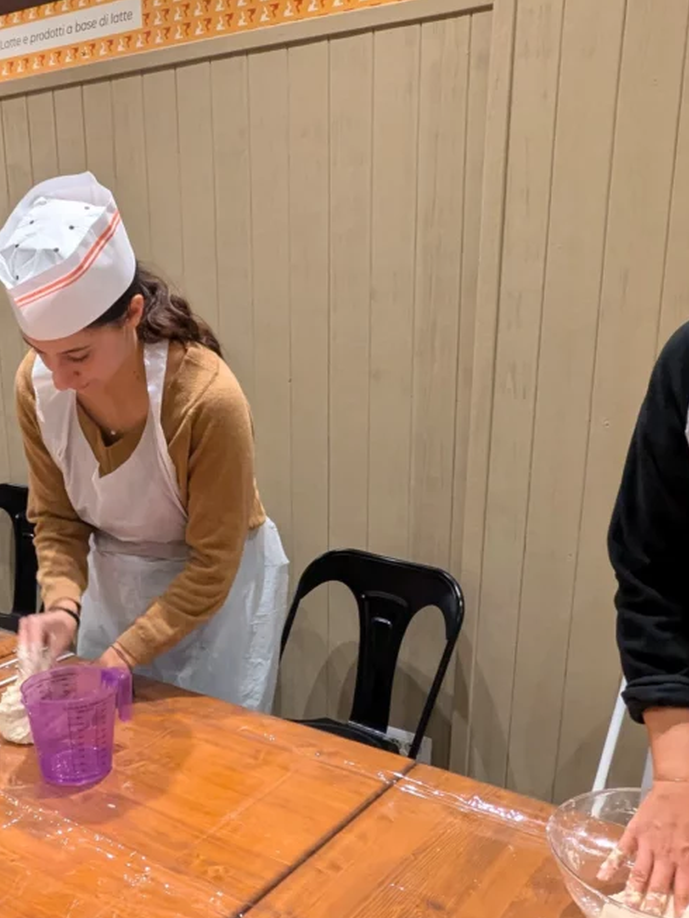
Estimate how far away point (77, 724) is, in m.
1.15
